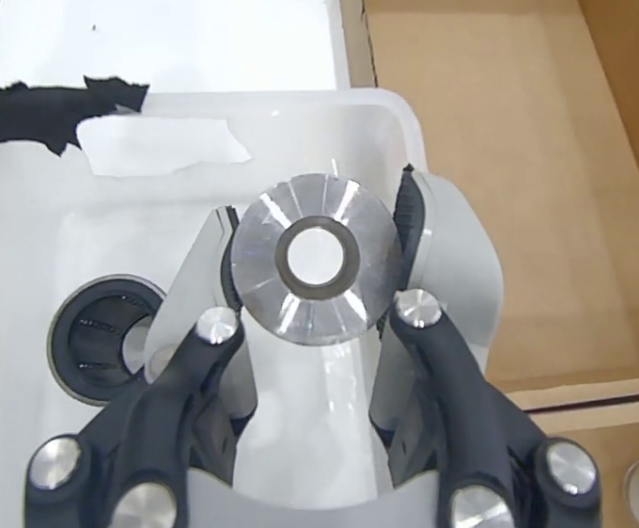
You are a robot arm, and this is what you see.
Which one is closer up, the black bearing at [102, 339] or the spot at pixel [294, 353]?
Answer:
The black bearing at [102, 339]
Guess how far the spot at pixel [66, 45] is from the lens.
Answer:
About 29.1 cm
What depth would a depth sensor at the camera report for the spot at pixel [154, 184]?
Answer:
About 24.9 cm
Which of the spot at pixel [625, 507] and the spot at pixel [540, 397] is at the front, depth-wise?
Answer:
The spot at pixel [540, 397]
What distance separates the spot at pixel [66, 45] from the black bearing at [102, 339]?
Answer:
About 22.3 cm
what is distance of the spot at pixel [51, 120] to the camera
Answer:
About 18.3 cm
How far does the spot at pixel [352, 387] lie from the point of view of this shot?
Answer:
About 25.7 cm
